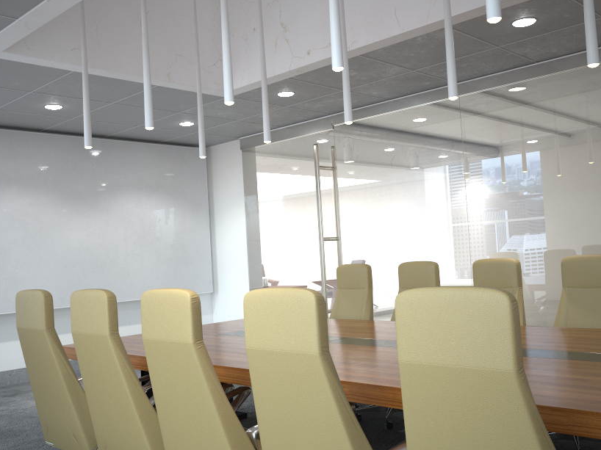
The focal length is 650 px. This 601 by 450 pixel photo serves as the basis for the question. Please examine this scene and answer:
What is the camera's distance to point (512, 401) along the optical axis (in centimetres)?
203

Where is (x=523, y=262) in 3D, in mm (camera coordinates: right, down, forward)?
(2521, 424, 7436)

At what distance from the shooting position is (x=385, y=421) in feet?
19.2

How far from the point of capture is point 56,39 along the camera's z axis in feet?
20.1

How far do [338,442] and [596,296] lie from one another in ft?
11.1

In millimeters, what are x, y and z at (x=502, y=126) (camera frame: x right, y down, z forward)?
(2331, -1139, 7601)

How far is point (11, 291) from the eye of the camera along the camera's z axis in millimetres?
8586

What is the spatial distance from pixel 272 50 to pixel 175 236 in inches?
174

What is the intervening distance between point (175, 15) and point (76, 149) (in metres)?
3.18

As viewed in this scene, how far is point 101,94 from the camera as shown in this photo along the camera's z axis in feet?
24.4

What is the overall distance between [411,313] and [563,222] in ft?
18.0

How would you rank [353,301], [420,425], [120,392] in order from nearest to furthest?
1. [420,425]
2. [120,392]
3. [353,301]

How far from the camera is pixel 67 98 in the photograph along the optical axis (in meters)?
7.53

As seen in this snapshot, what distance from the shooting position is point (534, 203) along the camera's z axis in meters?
7.34

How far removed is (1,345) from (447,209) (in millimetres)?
6117

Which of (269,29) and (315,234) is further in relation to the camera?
(315,234)

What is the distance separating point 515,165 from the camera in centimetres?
750

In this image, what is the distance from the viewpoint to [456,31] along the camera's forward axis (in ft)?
19.7

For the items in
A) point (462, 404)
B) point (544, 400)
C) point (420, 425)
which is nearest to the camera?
point (462, 404)

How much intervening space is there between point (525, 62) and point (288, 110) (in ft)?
10.2

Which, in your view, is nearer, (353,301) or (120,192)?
(353,301)

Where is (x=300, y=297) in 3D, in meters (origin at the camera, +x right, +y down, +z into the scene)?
(0.00, 0.29, 2.61)

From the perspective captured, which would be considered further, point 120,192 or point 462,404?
point 120,192
